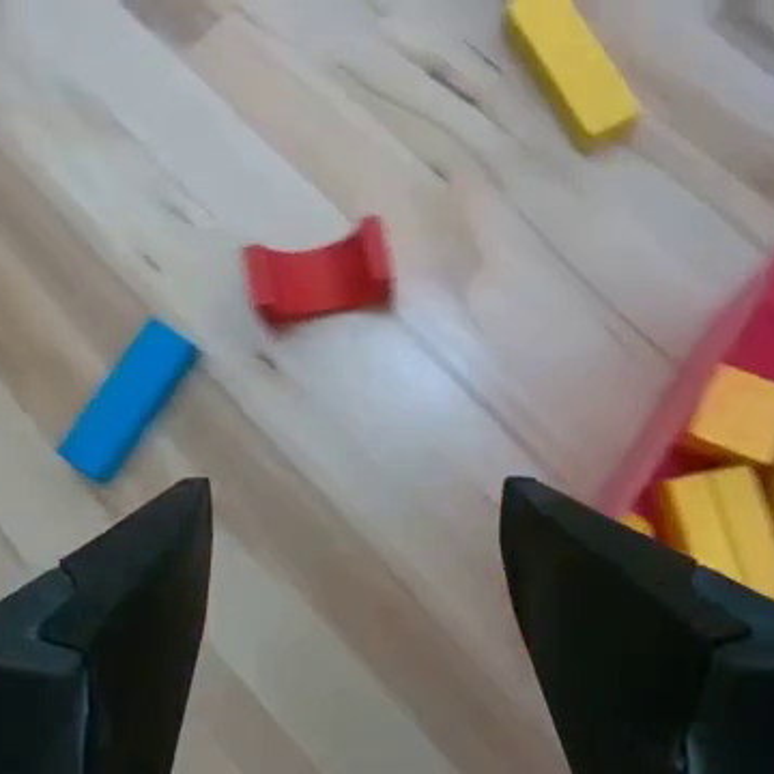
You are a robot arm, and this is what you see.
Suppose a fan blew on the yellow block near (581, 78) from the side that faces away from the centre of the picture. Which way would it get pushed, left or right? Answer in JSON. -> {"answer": "left"}
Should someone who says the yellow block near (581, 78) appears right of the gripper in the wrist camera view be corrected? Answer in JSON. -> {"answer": "no"}
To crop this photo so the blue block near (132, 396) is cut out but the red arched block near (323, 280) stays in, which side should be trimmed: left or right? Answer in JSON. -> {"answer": "left"}
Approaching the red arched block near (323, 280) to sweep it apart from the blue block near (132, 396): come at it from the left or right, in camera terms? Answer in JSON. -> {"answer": "left"}
